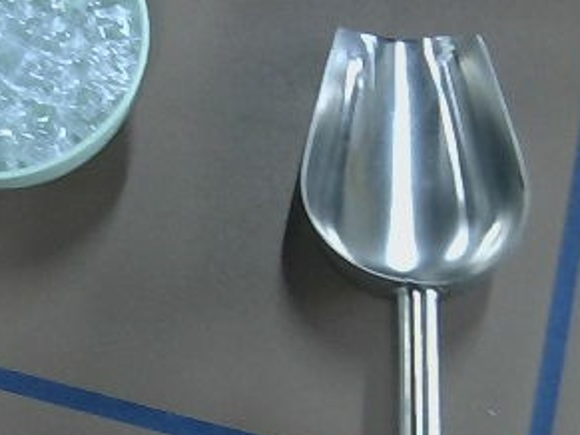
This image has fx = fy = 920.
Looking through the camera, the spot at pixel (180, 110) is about 457 mm away.
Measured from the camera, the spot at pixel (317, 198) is 411 mm away.
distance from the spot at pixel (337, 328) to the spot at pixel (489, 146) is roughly 106 mm
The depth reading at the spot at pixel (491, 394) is 421 mm.
